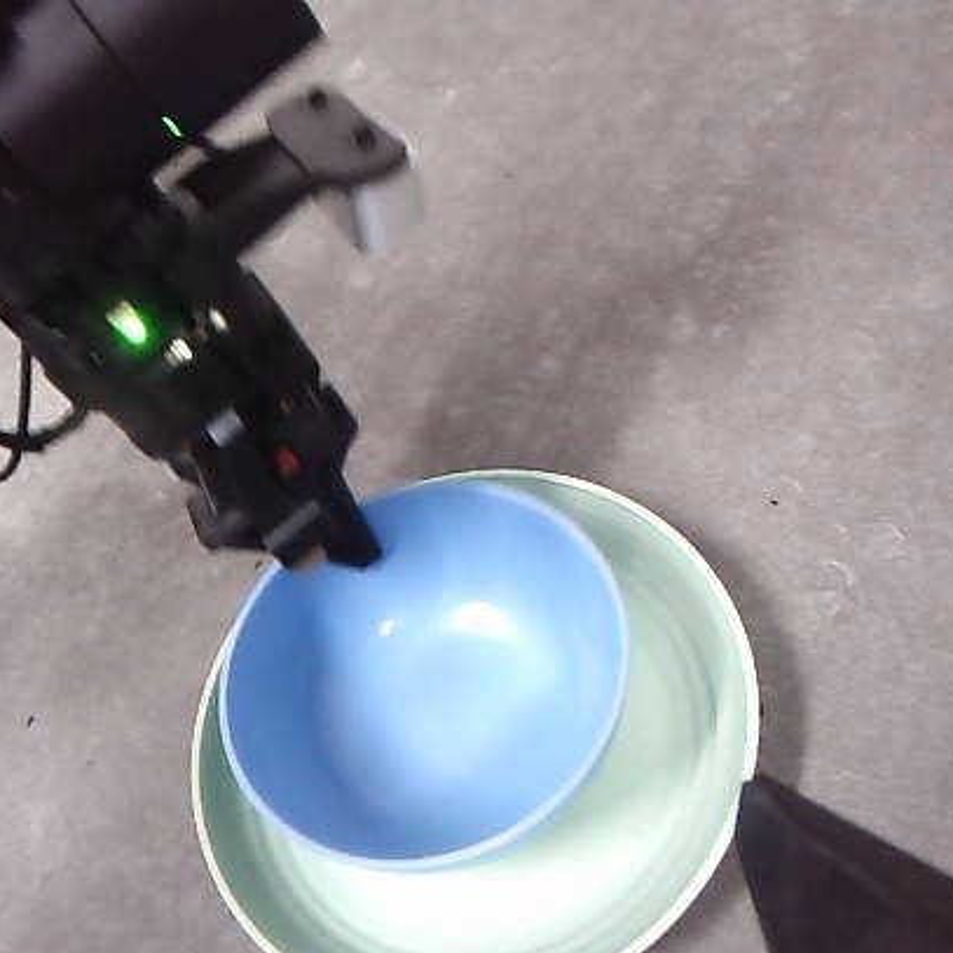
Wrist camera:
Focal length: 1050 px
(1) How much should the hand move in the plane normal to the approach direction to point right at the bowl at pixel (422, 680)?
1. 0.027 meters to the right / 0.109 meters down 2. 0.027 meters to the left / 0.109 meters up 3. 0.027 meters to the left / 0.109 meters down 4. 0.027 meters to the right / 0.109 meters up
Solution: 1.
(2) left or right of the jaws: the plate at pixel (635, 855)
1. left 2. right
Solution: 2.
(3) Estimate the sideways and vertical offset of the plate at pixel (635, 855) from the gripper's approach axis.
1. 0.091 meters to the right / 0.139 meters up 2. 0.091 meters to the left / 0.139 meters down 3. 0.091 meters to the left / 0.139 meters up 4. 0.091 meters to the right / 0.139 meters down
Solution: 4.
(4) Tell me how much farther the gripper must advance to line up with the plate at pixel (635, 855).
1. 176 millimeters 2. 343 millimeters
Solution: 1.
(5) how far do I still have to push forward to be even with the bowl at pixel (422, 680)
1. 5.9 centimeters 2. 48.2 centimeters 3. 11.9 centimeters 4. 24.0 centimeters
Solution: 4.
